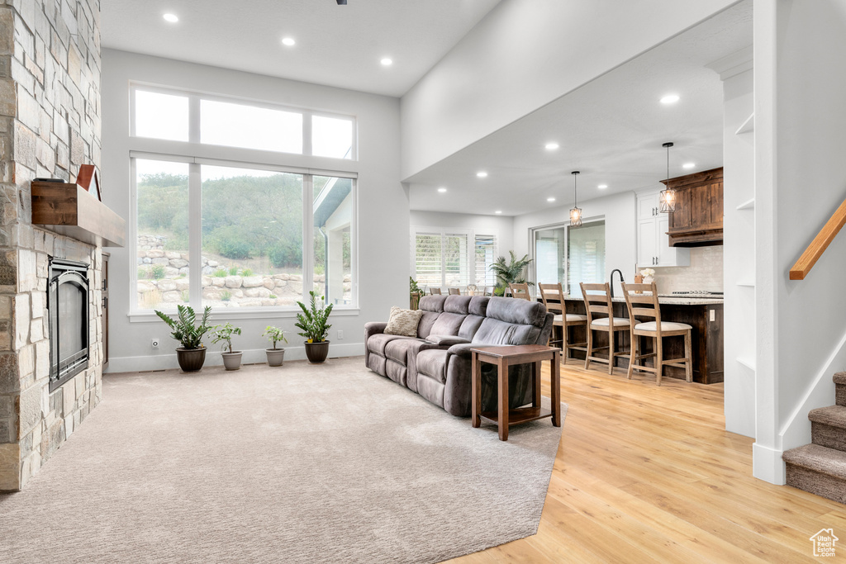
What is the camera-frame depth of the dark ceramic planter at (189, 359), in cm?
538.7
